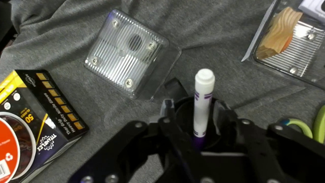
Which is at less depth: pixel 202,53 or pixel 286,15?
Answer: Pixel 286,15.
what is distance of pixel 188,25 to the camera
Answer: About 0.286m.
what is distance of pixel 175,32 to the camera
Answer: About 0.289m.
